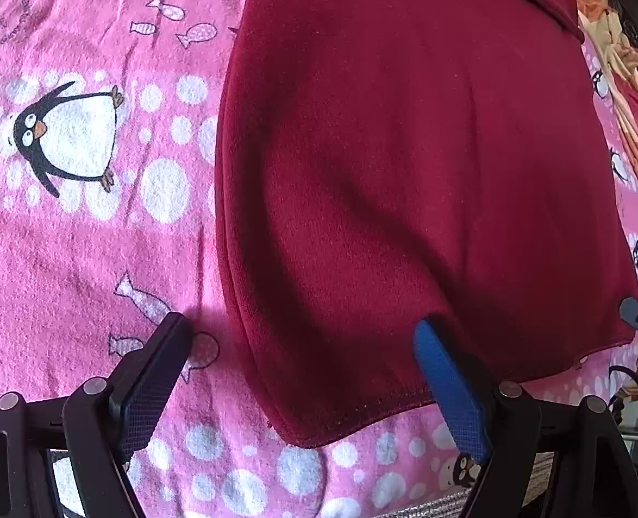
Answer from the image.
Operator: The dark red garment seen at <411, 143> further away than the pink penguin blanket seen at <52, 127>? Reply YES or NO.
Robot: YES.
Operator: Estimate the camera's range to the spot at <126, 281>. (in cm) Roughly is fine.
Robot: Approx. 10cm.
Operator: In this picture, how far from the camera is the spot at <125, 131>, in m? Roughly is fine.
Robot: Approx. 0.11m.
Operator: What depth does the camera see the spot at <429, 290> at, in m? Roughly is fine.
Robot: Approx. 0.13m.
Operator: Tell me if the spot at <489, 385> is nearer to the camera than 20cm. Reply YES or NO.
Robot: YES.
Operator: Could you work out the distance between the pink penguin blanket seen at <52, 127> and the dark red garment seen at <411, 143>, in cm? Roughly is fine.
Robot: Approx. 16cm.
